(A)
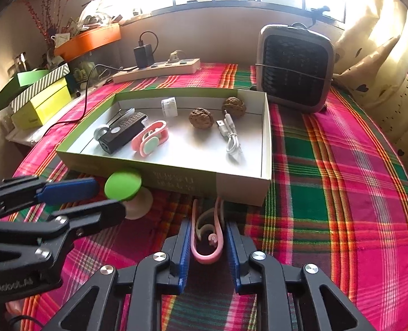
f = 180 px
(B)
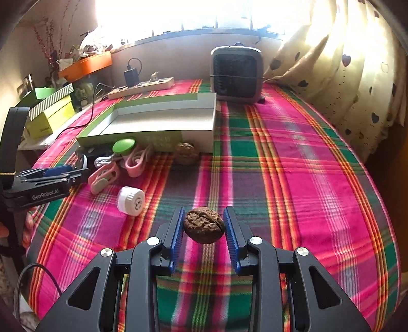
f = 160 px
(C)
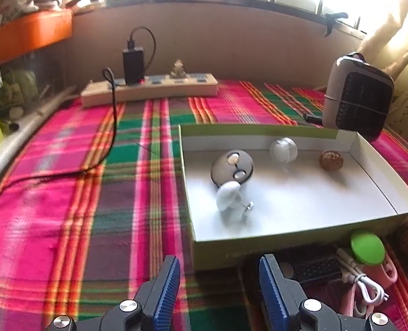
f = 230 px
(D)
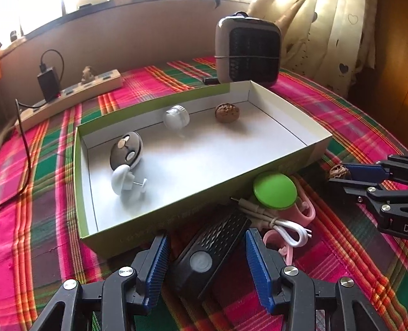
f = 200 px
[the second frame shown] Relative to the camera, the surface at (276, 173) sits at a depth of 176 mm.
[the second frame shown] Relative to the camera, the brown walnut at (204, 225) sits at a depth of 95 mm.
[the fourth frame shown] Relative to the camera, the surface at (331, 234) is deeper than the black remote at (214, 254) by 27 mm.
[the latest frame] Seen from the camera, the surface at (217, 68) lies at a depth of 300 mm.
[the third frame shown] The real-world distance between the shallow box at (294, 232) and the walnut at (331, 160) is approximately 142 mm.
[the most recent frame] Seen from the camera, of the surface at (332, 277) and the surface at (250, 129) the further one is the surface at (250, 129).
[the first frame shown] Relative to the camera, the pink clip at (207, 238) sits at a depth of 114 mm.
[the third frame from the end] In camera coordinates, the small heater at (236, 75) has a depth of 286 mm.
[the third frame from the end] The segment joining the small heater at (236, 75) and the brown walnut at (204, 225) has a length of 304 mm.
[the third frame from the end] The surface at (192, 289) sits 93 mm from the camera.
